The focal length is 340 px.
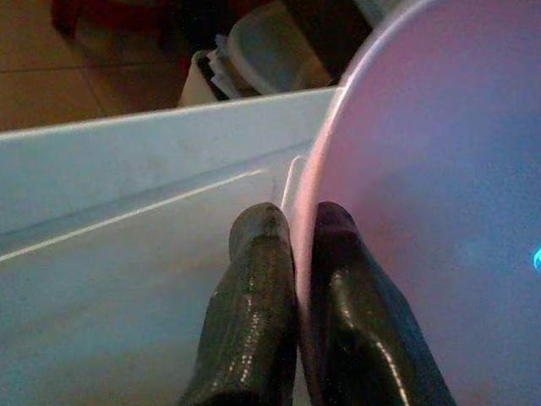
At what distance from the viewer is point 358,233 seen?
74 mm

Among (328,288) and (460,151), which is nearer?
(328,288)

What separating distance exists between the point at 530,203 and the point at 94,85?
0.991 meters

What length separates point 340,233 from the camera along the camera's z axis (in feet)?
0.231

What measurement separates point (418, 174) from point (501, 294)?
0.219 ft

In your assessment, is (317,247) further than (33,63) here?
No

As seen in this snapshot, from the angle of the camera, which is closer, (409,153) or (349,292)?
(349,292)

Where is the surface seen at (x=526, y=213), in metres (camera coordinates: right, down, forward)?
(0.104, 0.006, 0.138)

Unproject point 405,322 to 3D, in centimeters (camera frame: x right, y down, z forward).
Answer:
(2.4, 2.2, 6.0)

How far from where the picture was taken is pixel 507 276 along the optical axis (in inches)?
5.57

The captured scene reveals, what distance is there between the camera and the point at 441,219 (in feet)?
0.438

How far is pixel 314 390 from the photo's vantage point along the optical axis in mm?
64

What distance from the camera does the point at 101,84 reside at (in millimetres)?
902

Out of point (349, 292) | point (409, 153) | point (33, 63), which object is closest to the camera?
point (349, 292)

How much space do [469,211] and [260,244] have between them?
10.5 cm

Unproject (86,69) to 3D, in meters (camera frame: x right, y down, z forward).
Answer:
(-0.485, -0.341, 0.901)

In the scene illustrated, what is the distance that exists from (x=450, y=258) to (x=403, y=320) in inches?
3.61

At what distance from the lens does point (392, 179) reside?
4.89 inches

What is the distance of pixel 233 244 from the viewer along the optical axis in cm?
7.9

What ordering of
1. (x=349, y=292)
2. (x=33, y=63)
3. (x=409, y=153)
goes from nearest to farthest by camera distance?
(x=349, y=292), (x=409, y=153), (x=33, y=63)

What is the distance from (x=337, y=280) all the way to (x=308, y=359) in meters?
0.017

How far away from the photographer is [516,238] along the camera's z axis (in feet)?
0.456

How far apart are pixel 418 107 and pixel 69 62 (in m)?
1.023
